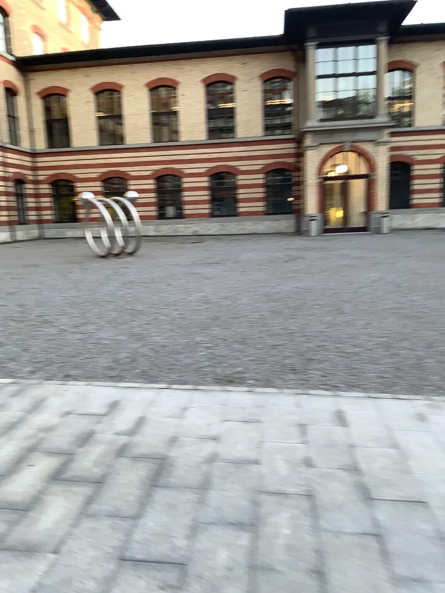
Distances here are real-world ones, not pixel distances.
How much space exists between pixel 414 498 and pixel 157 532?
137cm

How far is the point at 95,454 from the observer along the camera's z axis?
3119 millimetres

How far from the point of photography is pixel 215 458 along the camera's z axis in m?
3.07

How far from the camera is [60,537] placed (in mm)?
2344

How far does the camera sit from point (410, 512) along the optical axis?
2.52m

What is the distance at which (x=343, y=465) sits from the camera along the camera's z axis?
297cm

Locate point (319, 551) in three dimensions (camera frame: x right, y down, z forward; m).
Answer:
(0.45, 1.19, 2.23)

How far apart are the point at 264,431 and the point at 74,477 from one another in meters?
1.31

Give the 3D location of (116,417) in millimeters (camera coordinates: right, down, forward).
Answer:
(-791, 950, 3680)

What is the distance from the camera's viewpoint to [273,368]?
15.8 feet

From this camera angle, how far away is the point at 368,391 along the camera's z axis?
14.0 feet

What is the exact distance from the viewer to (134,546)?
2270 mm

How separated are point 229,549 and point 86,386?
2.44m

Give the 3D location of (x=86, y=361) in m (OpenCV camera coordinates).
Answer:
(-1.37, 0.72, 4.97)

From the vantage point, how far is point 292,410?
3834mm

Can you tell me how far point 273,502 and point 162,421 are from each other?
1238 millimetres
